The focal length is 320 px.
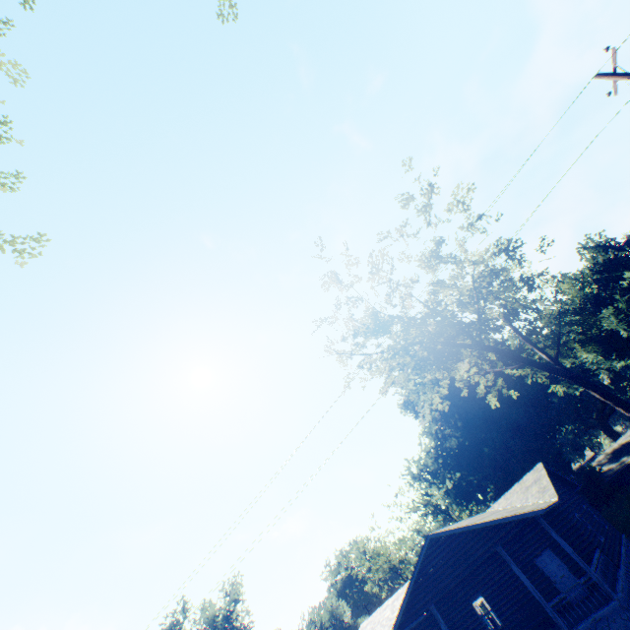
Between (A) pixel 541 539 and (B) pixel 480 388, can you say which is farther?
(B) pixel 480 388

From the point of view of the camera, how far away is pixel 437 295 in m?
18.3

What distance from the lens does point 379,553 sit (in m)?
65.6

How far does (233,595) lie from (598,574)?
81200 mm

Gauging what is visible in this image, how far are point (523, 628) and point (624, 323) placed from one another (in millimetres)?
40479

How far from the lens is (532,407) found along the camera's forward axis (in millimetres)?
42688

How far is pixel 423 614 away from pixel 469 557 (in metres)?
7.37

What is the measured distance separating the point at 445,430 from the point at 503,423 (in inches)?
312

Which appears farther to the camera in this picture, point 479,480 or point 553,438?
point 479,480

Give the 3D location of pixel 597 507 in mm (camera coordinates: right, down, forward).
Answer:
(30105, 20543, 33625)

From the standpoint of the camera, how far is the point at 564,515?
17.9 metres

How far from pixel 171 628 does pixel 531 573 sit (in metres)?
83.9

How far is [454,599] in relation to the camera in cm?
2005

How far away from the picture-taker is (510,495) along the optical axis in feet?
75.2

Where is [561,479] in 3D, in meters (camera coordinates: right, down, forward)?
(19.42, 12.99, 24.81)

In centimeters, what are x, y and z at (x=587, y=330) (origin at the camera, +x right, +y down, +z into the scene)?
(1332, 75, 1541)

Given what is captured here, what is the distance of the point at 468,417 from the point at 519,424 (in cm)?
596

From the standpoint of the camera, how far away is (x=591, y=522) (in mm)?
20141

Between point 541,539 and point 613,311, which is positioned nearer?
point 541,539

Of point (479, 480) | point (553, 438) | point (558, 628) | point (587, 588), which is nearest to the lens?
point (558, 628)

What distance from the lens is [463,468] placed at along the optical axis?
34.8 metres

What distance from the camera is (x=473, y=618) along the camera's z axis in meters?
19.1

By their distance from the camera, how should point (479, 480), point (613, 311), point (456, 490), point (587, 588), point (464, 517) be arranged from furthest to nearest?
point (464, 517)
point (613, 311)
point (456, 490)
point (479, 480)
point (587, 588)
